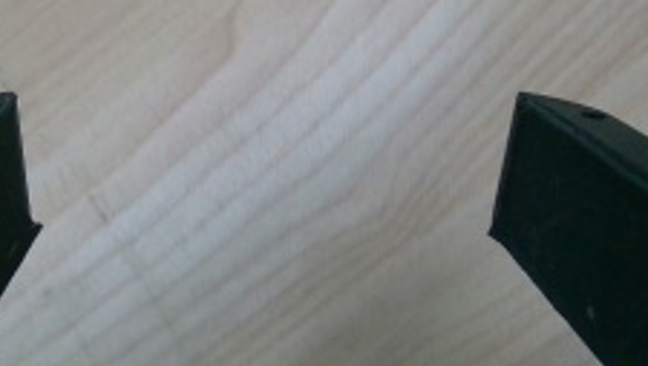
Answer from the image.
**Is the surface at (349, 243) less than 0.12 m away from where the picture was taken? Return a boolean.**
False

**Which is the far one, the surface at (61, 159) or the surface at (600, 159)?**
The surface at (61, 159)

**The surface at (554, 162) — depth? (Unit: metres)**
0.095 m

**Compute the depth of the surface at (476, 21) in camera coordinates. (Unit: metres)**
0.167 m

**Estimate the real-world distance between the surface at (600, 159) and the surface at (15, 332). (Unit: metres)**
0.143 m

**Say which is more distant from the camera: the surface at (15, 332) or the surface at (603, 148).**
The surface at (15, 332)

